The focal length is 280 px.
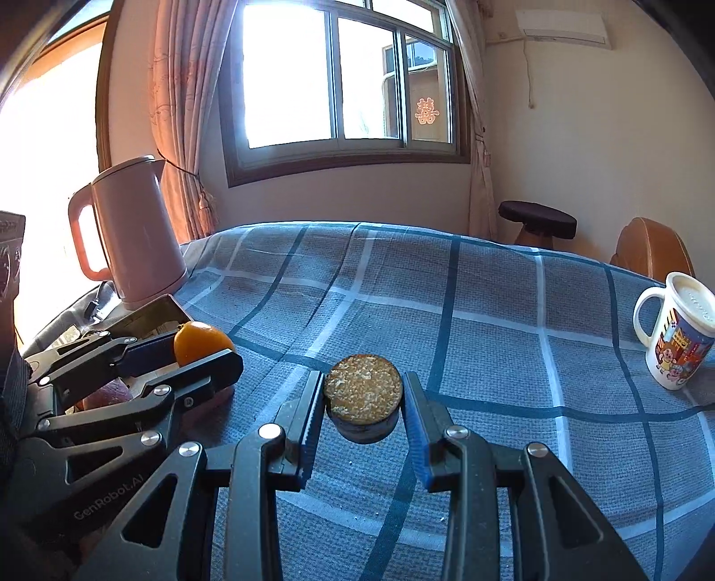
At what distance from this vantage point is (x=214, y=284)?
1.150 feet

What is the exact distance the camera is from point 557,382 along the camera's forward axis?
177 millimetres

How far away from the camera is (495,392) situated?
18.3cm

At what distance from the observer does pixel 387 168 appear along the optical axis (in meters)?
1.440

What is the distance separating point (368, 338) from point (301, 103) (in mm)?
1355

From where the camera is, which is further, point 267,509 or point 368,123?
point 368,123

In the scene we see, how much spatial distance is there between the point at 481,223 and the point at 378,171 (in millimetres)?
1106

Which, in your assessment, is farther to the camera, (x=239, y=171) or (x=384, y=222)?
(x=384, y=222)

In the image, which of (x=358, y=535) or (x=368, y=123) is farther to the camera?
(x=368, y=123)

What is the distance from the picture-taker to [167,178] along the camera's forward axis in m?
0.748

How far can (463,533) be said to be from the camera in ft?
0.130

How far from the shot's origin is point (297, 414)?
87 millimetres

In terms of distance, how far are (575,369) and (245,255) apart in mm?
425

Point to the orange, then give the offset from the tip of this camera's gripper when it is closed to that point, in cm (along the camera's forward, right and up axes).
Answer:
(201, 342), offset (-0.9, -8.1, 1.9)

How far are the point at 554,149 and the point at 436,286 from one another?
2226 mm

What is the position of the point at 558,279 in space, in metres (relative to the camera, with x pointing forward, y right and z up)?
(0.247, 0.220, 0.032)

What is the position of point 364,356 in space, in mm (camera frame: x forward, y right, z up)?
(120, 2, -21)

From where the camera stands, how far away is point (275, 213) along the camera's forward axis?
1.147m
